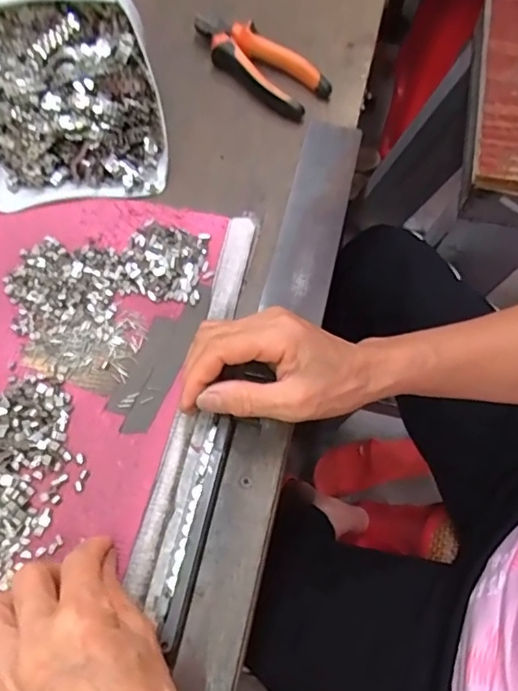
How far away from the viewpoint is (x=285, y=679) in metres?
0.51

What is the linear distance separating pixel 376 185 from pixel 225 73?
49.8cm

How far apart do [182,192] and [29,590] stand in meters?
0.32

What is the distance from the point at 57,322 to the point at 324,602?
37.6 cm

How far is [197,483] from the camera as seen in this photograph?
1.108ft

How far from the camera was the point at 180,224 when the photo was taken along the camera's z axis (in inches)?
17.28

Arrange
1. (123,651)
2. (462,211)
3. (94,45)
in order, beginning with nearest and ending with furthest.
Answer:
(123,651), (94,45), (462,211)

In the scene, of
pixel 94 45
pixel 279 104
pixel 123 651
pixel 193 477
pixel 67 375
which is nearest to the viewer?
pixel 123 651

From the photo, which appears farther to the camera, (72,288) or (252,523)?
(72,288)

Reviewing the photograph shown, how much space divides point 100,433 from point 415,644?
14.63 inches

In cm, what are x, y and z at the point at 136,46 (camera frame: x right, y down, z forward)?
(-10.1, -24.7, 45.5)

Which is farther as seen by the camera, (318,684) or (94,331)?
(318,684)

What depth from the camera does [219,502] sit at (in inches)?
14.32

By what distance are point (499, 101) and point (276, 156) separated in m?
0.26

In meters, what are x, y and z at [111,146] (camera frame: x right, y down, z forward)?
(-0.122, -0.164, 0.455)

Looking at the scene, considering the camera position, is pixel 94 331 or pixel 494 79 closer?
pixel 94 331

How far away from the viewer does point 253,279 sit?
1.415 ft

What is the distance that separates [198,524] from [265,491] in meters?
0.06

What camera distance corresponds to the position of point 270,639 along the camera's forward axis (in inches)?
20.45

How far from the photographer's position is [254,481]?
36.8 cm

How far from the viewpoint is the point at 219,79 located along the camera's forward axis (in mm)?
527

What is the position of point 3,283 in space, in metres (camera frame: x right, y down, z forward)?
(-0.193, -0.047, 0.415)

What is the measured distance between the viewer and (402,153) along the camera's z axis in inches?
34.47
